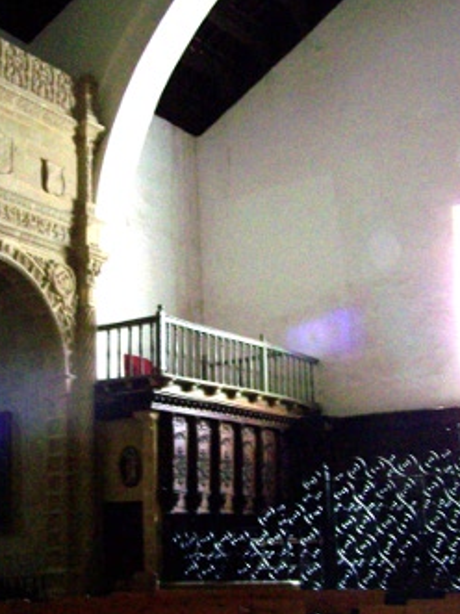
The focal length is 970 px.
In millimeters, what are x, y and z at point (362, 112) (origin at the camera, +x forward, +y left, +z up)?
(16653, -2234, 3277)

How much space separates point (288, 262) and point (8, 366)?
5834 millimetres

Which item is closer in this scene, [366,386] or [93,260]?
[93,260]

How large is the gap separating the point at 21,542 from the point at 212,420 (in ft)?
9.63

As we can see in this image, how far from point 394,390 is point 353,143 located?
4.29 meters

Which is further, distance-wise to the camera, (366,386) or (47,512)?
(366,386)

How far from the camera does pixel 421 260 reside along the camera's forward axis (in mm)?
15647

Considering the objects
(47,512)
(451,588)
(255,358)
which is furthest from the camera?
(255,358)

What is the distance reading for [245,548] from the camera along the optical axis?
494 inches

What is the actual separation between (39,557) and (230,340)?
411 centimetres

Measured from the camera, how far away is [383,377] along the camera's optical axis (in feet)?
51.0

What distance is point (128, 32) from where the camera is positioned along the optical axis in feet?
41.9

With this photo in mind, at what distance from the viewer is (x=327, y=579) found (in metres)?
9.77

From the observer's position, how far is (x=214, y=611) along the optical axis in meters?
5.78

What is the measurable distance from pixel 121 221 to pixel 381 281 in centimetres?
433

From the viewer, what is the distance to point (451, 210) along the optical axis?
15.5 m

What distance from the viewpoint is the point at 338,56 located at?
1706 centimetres

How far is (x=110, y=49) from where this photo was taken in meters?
12.9

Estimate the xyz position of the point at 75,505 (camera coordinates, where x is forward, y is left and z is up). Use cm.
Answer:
(1154, 187, -240)

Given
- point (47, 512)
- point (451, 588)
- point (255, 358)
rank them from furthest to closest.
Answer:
point (255, 358) → point (47, 512) → point (451, 588)

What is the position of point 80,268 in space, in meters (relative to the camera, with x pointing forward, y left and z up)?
(12.36, 1.91, 0.49)

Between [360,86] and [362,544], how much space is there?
28.0ft

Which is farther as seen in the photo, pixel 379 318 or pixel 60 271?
pixel 379 318
